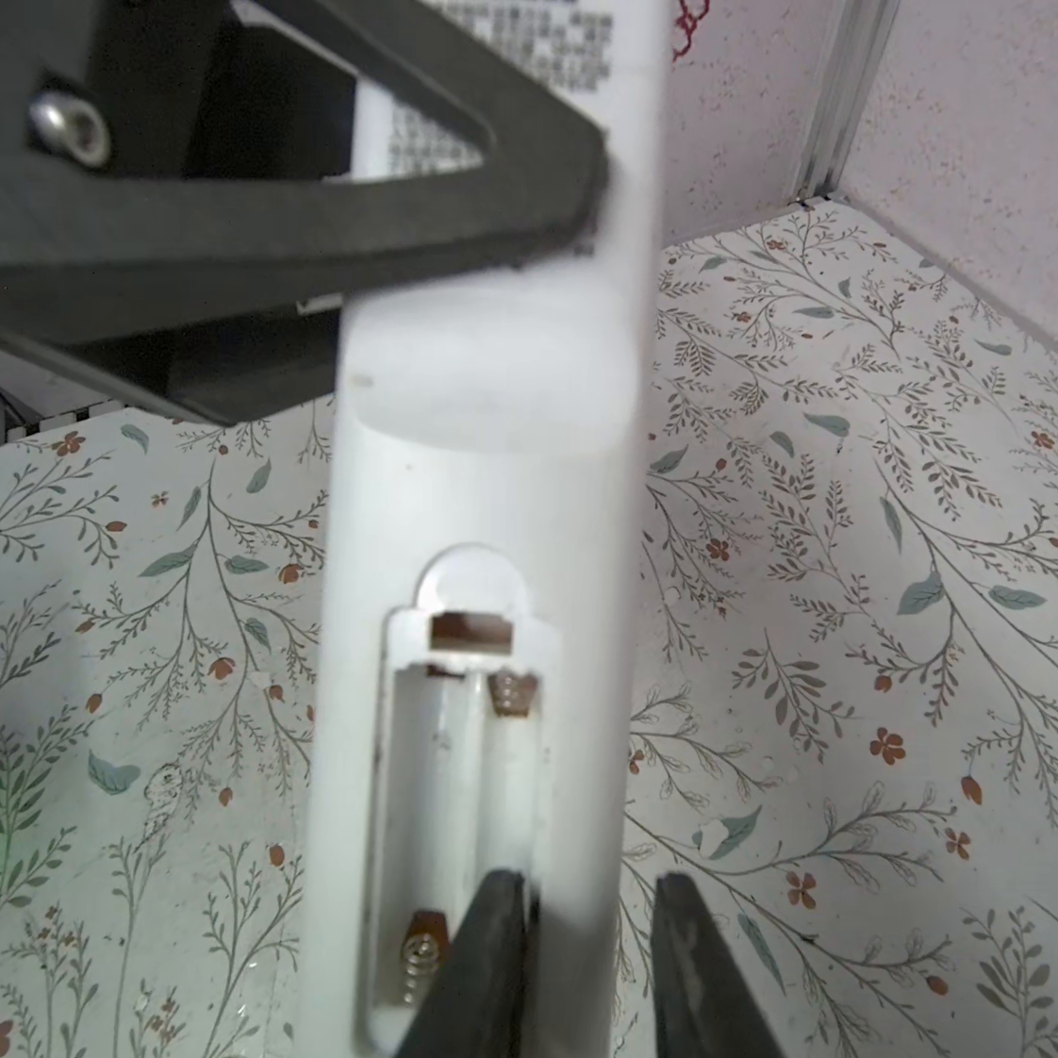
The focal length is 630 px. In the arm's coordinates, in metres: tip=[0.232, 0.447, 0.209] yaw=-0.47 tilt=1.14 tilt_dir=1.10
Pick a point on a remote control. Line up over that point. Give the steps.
Remote control: pixel (475, 468)
Going straight down, the gripper lands at: (584, 910)
Error right in the picture: about -0.015 m
Error up in the picture: about 0.046 m
Picture right, in the arm's axes = (cos(yaw), sin(yaw)) = (cos(-0.47), sin(-0.47)) = (0.892, -0.453)
Picture up, in the arm's axes = (-sin(yaw), cos(yaw)) = (0.453, 0.892)
Move = error right * picture right + error up * picture up = -0.015 * (0.892, -0.453) + 0.046 * (0.453, 0.892) = (0.007, 0.048) m
Goal = tip + move = (0.232, 0.447) + (0.007, 0.048) = (0.239, 0.495) m
Distance to move = sqrt(0.007^2 + 0.048^2) = 0.049 m
Lined up before moving (within 0.02 m)? 0.049 >= 0.02, so no
